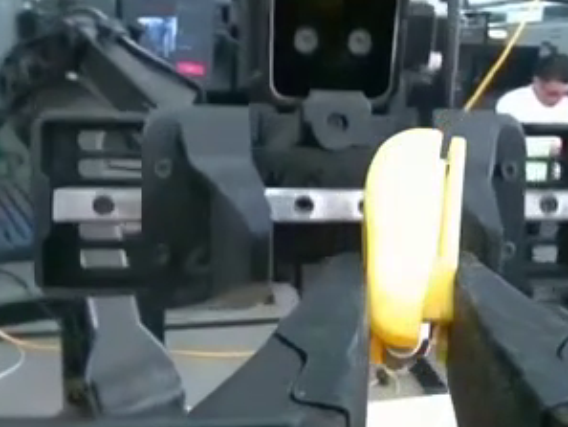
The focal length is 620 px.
measured depth of the yellow tape at (x=412, y=244):
10.0cm
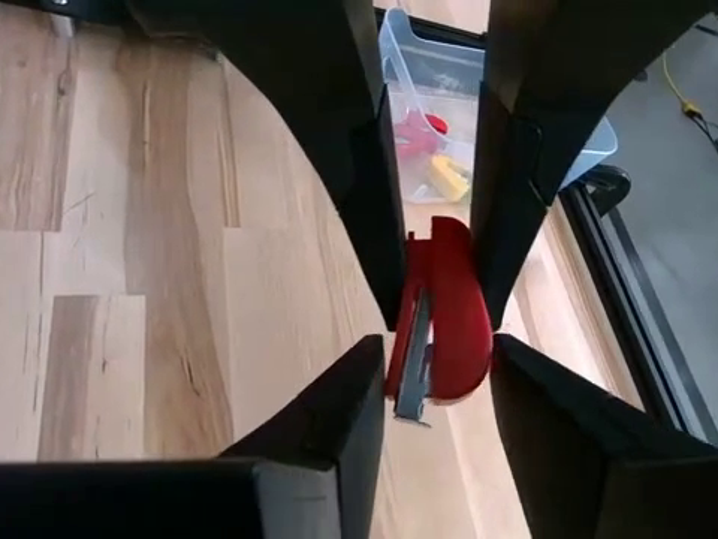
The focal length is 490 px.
measured depth of the stapler at (x=448, y=306):
9.7cm
